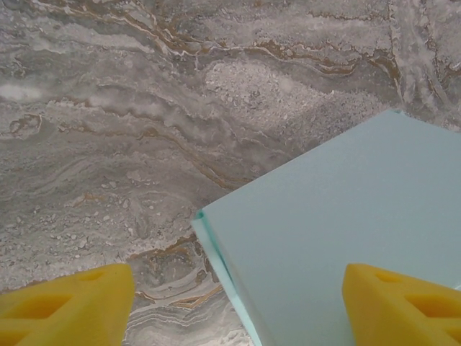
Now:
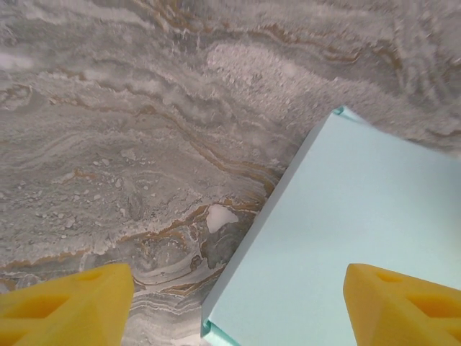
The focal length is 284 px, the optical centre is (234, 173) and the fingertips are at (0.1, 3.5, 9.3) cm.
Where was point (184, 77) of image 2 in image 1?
[183, 98]
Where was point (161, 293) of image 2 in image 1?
[169, 306]
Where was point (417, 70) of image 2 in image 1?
[415, 78]
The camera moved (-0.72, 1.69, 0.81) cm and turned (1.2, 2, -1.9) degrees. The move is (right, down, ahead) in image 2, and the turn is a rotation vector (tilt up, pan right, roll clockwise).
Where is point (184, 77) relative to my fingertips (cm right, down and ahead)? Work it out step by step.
In image 1: (183, 98)
Lens distortion: small
Without the rotation = (183, 98) rotated by (-1.2, -2, 1.9) degrees = (175, 102)
Shift in y = 102 − 77 = 25 px
Pixels from centre = 102 − 173 = -71 px
Depth = (focal length × move down − pixels from centre × move ahead) / shift = (284 × 1.69 − (-71) × 0.81) / 25 = (479.96 − (-57.51)) / 25 = 537.47 / 25 = 21.5 cm
Right of the camera = (x − centre x) × depth / focal length = (184 − 234) × 21.5 / 284 = -3.8 cm
Down from the camera = (y − centre y) × depth / focal length = (77 − 173) × 21.5 / 284 = -7.3 cm
From the fingertips = (right, down, depth) − fingertips = (-3.8, -7.3, 21.5) − (0.1, 3.5, 9.3) = (-3.9, -10.8, 12.2) cm
If I closed now, would that point be between the fingertips? no
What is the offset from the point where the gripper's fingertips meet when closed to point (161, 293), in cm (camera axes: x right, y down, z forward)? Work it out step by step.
In image 1: (169, 306)
Lens distortion: small
Without the rotation = (169, 306) rotated by (-1.2, -2, 1.9) degrees = (153, 312)
Shift in y = 312 − 293 = 19 px
Pixels from centre = 312 − 173 = 139 px
Depth = (focal length × move down − pixels from centre × move ahead) / shift = (284 × 1.69 − 139 × 0.81) / 19 = (479.96 − 112.59) / 19 = 367.37 / 19 = 19.3 cm
Right of the camera = (x − centre x) × depth / focal length = (161 − 234) × 19.3 / 284 = -5.0 cm
Down from the camera = (y − centre y) × depth / focal length = (293 − 173) × 19.3 / 284 = 8.2 cm
From the fingertips = (right, down, depth) − fingertips = (-5.0, 8.2, 19.3) − (0.1, 3.5, 9.3) = (-5.1, 4.7, 10.0) cm
If I closed now, would that point be between the fingertips? no
